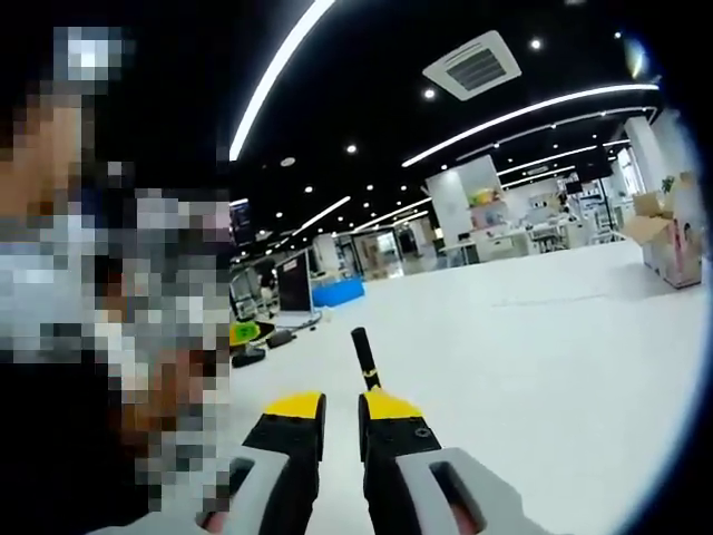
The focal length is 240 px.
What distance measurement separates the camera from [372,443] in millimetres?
65

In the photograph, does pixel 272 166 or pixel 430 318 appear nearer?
pixel 430 318

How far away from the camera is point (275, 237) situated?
5.428 m

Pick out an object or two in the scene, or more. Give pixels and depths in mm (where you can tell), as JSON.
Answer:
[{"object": "square vent", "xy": [475, 65]}, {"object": "black lipstick", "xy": [363, 360], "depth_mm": 264}, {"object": "wide white desk", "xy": [557, 357]}]

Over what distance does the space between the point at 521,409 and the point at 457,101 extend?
3.841 metres

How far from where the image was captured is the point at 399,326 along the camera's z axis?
547 mm

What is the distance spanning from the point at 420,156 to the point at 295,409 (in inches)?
191.32

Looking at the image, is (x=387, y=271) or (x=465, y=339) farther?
(x=387, y=271)

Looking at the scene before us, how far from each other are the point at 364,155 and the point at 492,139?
2866 millimetres

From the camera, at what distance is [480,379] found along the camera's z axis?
236 millimetres

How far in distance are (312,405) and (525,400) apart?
22.1 cm

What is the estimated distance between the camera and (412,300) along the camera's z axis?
2.540 feet

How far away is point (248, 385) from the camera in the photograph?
407mm

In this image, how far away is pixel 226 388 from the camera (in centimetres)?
40.3

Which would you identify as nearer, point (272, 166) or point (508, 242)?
point (508, 242)

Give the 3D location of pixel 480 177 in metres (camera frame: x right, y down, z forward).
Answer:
(2.318, -1.793, 3.307)

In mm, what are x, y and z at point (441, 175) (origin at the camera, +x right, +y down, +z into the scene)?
(2248, -2506, 4847)

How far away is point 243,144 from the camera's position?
2.149m
